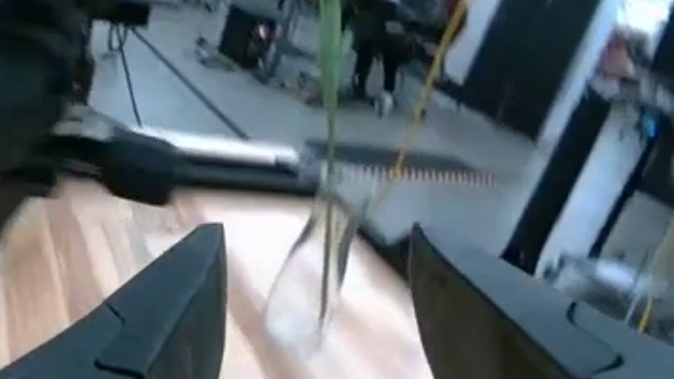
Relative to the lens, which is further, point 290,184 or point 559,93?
point 559,93

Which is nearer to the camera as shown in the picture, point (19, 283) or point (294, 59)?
point (19, 283)

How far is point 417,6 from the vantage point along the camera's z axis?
5.279 metres

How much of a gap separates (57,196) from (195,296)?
0.583m

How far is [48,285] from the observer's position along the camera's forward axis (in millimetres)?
465

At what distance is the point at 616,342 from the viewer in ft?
0.230

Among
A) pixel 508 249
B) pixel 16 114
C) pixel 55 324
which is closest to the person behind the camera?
pixel 16 114

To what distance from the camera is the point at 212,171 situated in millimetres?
751

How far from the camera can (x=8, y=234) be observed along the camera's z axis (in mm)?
504

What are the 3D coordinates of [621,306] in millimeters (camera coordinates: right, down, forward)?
(1356, 553, 3172)

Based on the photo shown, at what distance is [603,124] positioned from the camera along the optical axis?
2594mm

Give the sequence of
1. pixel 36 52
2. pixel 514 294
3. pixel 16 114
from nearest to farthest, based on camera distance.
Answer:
pixel 514 294, pixel 16 114, pixel 36 52

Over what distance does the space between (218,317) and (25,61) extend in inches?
8.22

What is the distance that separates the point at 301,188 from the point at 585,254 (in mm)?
3151

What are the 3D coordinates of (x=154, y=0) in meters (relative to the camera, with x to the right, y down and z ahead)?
(-0.322, -0.332, 1.028)

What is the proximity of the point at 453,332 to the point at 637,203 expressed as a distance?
147.66 inches

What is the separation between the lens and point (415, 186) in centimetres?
408.1

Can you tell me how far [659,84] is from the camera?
10.332 feet

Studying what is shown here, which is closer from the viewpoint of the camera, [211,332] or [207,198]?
[211,332]

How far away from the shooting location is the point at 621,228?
3.551 m

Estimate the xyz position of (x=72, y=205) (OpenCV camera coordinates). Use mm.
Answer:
(-264, 16, 586)

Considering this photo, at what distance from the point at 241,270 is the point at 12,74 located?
37.6 cm

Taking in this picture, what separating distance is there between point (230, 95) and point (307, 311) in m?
4.268
